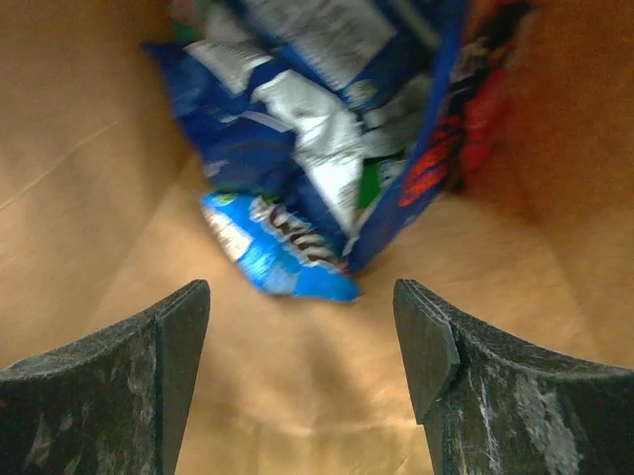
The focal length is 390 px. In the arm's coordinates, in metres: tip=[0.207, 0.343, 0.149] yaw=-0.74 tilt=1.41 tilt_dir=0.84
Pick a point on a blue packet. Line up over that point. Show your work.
Blue packet: at (275, 247)
Spot straight below the gripper: (314, 340)
Gap right in the picture: about -0.020 m
Gap up in the picture: about 0.049 m
Picture right, in the arm's axes = (cos(yaw), sin(yaw)) = (cos(-0.74), sin(-0.74)) = (0.738, -0.674)
Picture up, in the arm's axes = (-sin(yaw), cos(yaw)) = (0.674, 0.738)
Move = gap right * picture right + gap up * picture up = -0.020 * (0.738, -0.674) + 0.049 * (0.674, 0.738) = (0.018, 0.050) m
Goal = tip + move = (0.207, 0.343) + (0.018, 0.050) = (0.225, 0.393) m
Length of the move = sqrt(0.018^2 + 0.050^2) = 0.053 m
Lined up before the move (within 0.02 m)? 0.053 >= 0.02, so no
